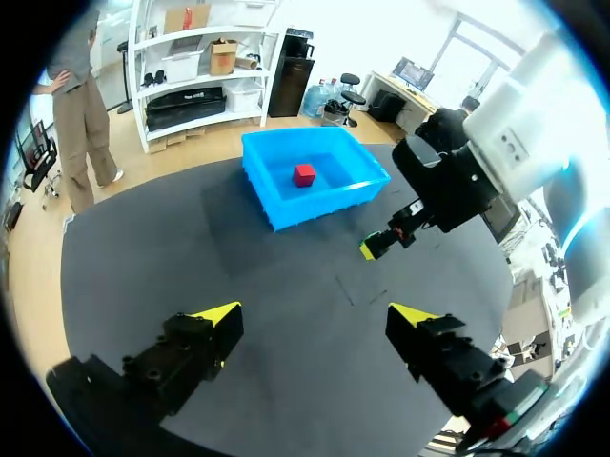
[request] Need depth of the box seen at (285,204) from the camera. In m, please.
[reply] ~0.24 meters
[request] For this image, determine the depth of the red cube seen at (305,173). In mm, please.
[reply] ~336 millimeters
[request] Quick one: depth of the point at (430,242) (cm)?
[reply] ~39 centimeters
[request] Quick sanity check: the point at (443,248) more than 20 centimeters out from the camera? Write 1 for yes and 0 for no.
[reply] 1
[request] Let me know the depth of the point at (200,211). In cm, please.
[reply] ~28 centimeters
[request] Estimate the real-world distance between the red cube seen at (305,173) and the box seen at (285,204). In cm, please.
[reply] ~12 centimeters
